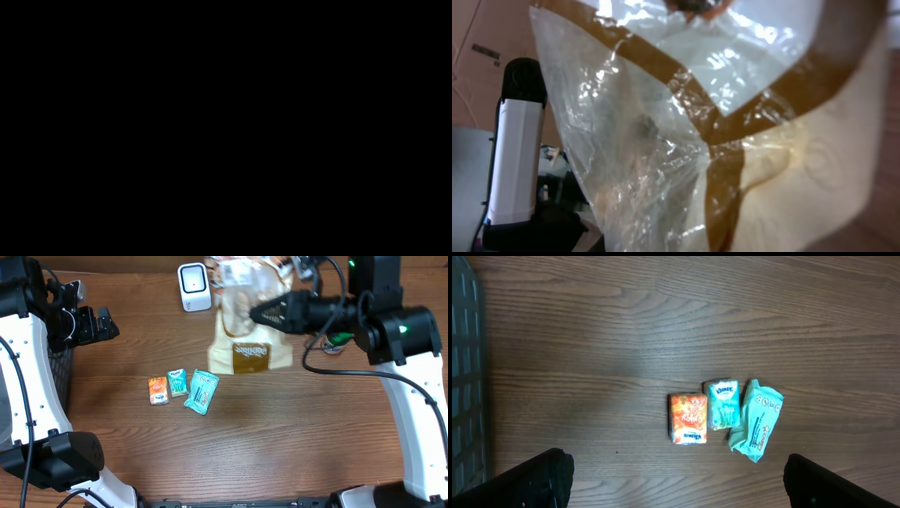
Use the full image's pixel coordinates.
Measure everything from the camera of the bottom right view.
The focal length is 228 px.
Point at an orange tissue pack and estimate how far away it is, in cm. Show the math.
Location: (687, 419)
Edge pixels: (687, 393), (687, 445)
Span in the image = 445 − 393 = 52 px
Physical span ≈ 7.7 cm
Distance from the camera = focal length × physical span ÷ span in the image = 228 × 7.7 ÷ 52 = 33.8 cm
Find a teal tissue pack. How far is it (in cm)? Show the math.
Location: (722, 403)
Edge pixels: (719, 378), (726, 428)
Span in the image = √((726 − 719)² + (428 − 378)²) = 50 px
Physical span ≈ 7.8 cm
Distance from the camera = focal length × physical span ÷ span in the image = 228 × 7.8 ÷ 50 = 35.6 cm
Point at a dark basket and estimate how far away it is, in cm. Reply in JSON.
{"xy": [466, 376], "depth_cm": 22.1}
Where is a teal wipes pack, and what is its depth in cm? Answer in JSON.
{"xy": [757, 419], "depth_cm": 36.9}
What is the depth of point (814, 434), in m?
0.439
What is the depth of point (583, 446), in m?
0.329
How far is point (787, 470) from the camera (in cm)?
9.4
